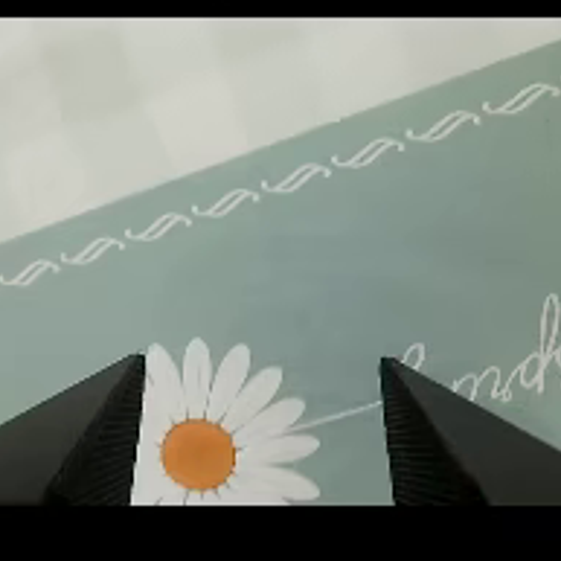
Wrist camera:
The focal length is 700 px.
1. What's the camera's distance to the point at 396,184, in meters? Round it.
about 0.33 metres
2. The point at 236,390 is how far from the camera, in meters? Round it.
about 0.35 metres
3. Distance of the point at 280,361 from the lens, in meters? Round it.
about 0.35 metres
